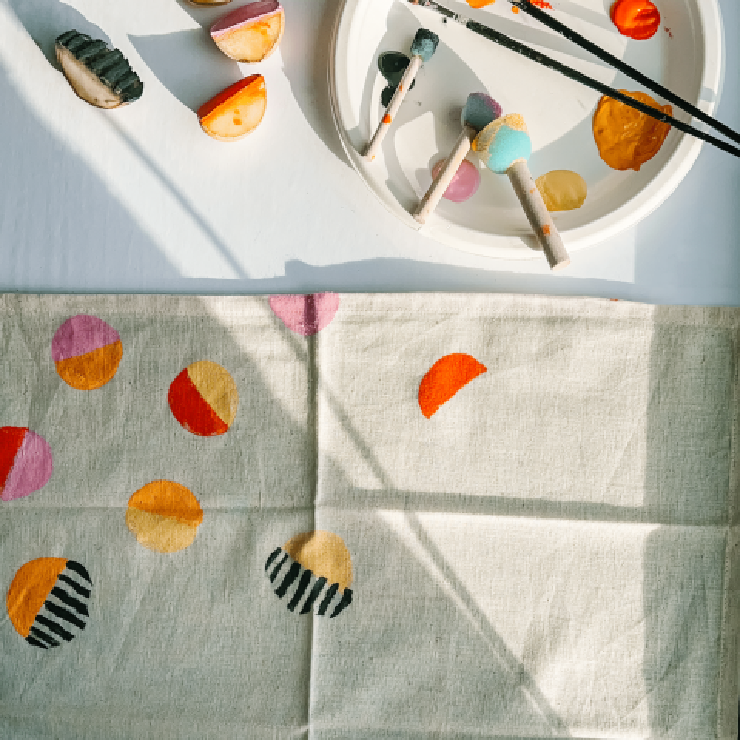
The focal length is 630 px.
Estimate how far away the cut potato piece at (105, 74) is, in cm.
54.8
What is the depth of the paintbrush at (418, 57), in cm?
52.3
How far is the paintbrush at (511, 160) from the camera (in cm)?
50.3
